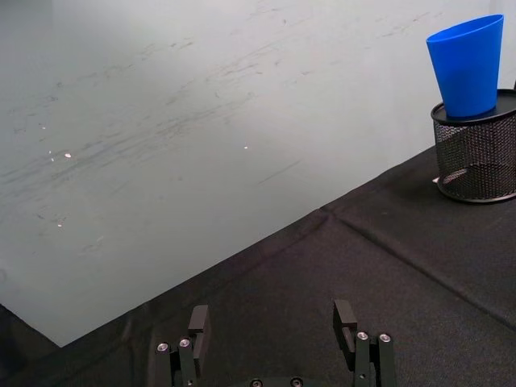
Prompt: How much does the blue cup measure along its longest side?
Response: Around 9.1 cm, longest side.

